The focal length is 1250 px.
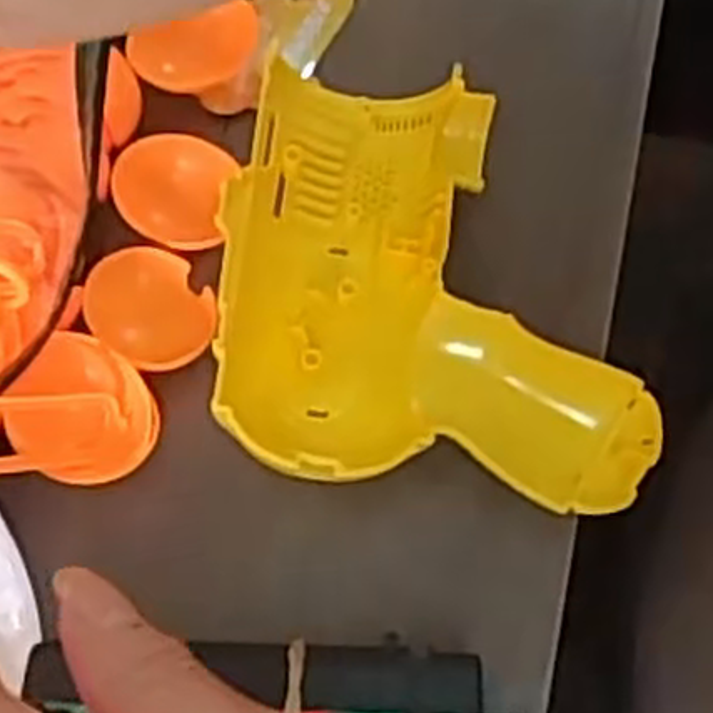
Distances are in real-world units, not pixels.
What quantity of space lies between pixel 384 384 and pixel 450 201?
0.058 metres

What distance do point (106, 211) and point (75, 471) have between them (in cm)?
8.1

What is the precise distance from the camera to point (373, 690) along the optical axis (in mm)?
311

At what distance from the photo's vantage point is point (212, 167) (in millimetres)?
388

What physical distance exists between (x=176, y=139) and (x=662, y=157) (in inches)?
10.20

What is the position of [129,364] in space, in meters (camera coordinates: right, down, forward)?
(-0.064, 0.002, 0.359)

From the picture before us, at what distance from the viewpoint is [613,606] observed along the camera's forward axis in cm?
46.9

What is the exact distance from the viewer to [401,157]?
15.49 inches

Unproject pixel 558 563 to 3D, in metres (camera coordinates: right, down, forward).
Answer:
(0.055, 0.056, 0.348)

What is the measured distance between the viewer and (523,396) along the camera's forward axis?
35.9 cm

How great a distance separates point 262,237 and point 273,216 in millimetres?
11

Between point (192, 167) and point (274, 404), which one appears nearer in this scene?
point (274, 404)

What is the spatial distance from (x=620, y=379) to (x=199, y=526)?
125mm

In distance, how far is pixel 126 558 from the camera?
1.177 feet

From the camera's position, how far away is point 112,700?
0.778 feet

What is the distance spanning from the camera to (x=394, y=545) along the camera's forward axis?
0.356m

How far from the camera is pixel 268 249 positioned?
367 millimetres

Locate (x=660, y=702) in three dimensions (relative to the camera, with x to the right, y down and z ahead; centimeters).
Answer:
(10.1, 11.3, 42.2)

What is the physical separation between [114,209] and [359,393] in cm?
9.5
